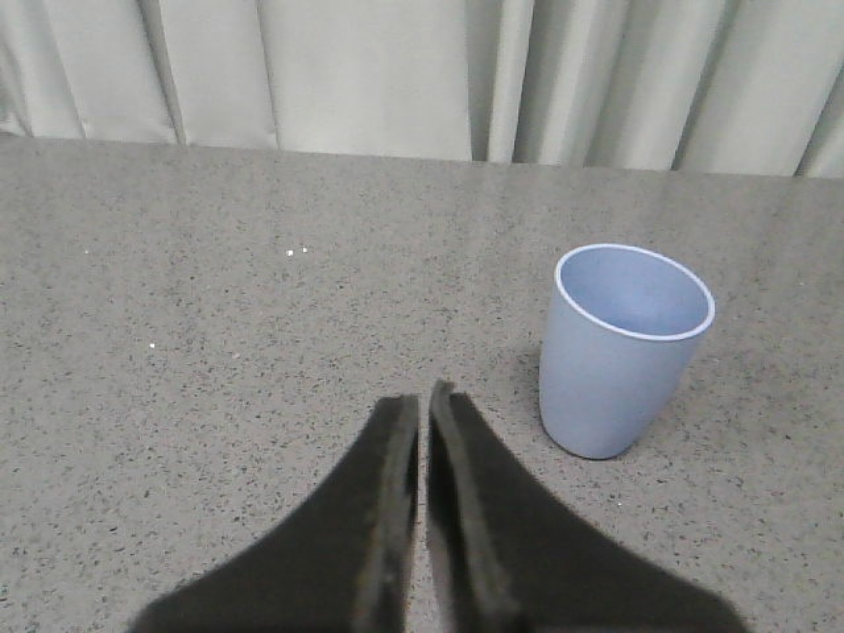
Prompt: would the cup be more than 20 cm across
Response: no

Prompt: how long is the cup
Response: 11.7 cm

Prompt: what is distance of the cup to the camera
Response: 37.2 cm

